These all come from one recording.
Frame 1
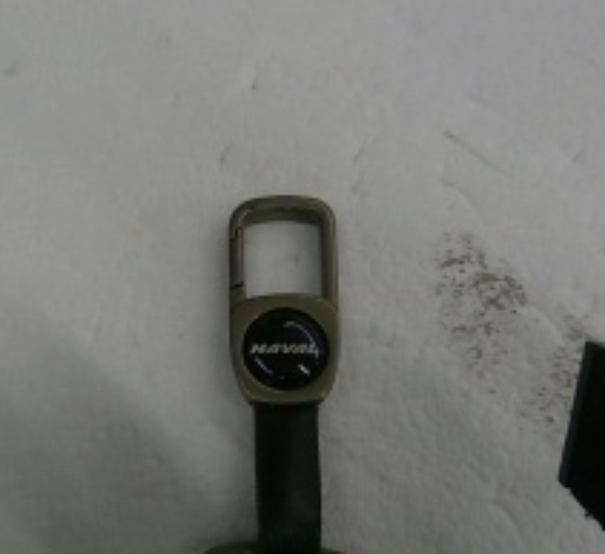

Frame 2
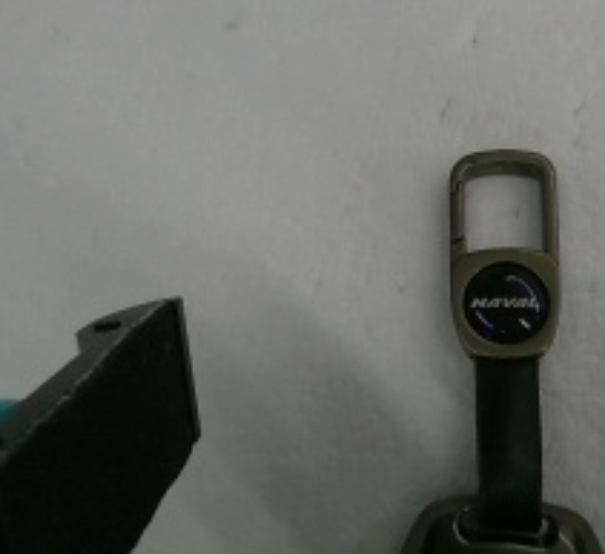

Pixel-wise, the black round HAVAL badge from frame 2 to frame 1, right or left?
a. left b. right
a
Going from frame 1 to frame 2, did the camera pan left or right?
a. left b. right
a
